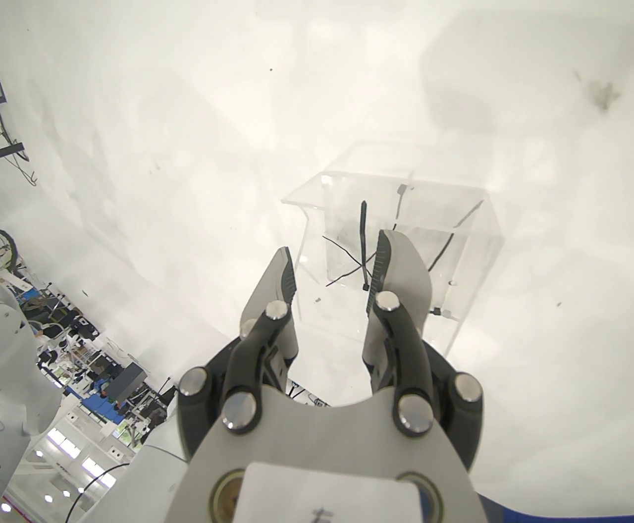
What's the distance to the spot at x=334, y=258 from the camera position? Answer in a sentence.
From the viewpoint of this photo, the spot at x=334, y=258 is 17.2 cm away.

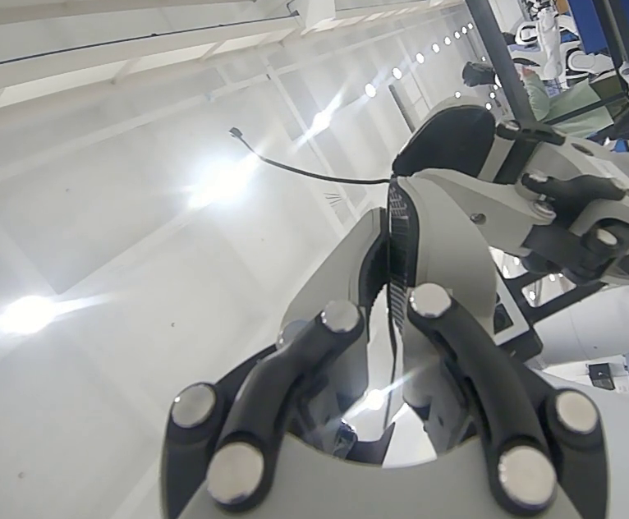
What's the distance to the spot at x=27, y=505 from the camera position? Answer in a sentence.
From the viewpoint of this photo, the spot at x=27, y=505 is 417.0 cm away.

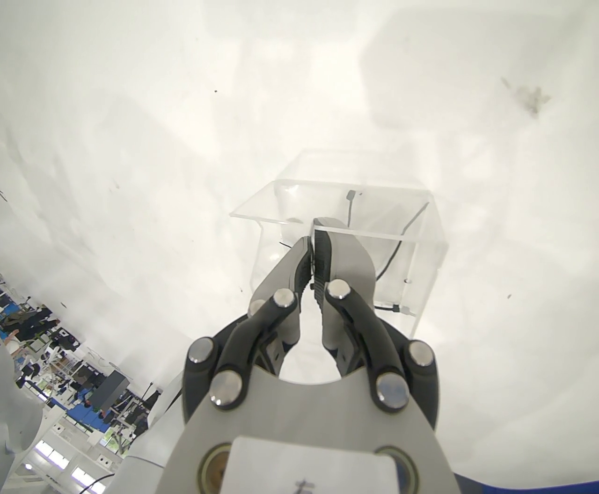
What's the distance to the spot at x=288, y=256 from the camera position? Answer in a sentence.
From the viewpoint of this photo, the spot at x=288, y=256 is 11.2 cm away.

